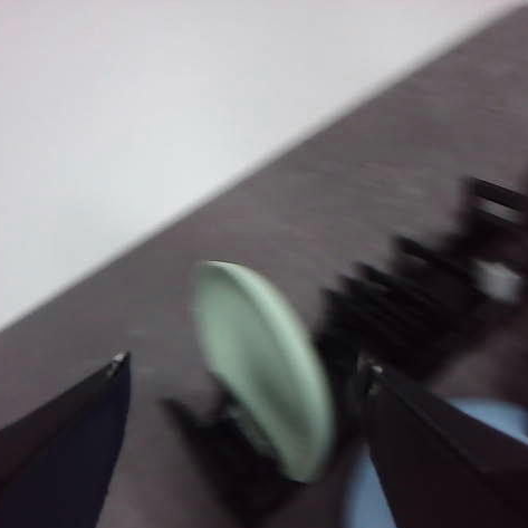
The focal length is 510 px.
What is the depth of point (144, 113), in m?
0.735
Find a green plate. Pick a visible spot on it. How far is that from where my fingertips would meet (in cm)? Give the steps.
Where the fingertips would meet: pixel (243, 370), depth: about 13.3 cm
Green plate: pixel (264, 370), depth: about 46.3 cm
Forward = object depth - fingertip depth = 46.3 - 13.3 = 33.0 cm
Right of the fingertips: about 1.8 cm
Down from the fingertips: about 6.6 cm
Distance = sqrt(forward^2 + right^2 + down^2) = sqrt(33.0^2 + 1.8^2 + 6.6^2) = 33.7 cm
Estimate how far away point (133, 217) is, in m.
0.802
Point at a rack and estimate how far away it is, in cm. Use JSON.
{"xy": [414, 303], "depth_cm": 46.0}
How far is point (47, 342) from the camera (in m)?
0.719
